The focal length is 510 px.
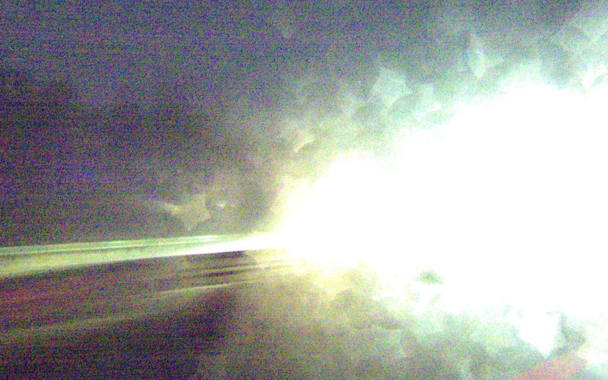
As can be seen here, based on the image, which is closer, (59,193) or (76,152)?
(59,193)

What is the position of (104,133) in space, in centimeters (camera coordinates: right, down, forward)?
(-1206, -331, 3053)

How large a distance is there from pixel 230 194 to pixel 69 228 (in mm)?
9328

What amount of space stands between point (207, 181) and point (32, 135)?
35.6ft

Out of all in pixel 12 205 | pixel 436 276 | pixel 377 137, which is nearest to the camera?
pixel 436 276

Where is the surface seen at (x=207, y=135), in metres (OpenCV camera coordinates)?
(-6.92, -3.75, 36.13)

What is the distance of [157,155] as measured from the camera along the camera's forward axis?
3182cm

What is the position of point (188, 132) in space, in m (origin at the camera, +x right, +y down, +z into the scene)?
(-8.31, -3.93, 36.21)

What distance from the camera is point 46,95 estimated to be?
3106cm

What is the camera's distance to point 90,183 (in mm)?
29830

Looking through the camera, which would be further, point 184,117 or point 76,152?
point 184,117

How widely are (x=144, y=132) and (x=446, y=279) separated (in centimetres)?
2741

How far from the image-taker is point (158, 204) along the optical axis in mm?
35006

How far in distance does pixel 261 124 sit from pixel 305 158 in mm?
5865

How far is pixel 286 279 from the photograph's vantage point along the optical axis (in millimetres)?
9960

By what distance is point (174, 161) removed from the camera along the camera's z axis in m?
35.5

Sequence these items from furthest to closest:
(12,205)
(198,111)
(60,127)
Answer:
(198,111) → (60,127) → (12,205)

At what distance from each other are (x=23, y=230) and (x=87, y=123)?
727 cm

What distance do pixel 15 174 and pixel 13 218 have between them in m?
3.81

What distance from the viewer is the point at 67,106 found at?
33.3 meters

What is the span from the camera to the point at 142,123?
31.4 meters

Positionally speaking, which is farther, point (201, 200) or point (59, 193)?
point (201, 200)

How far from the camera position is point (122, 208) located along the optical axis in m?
33.4
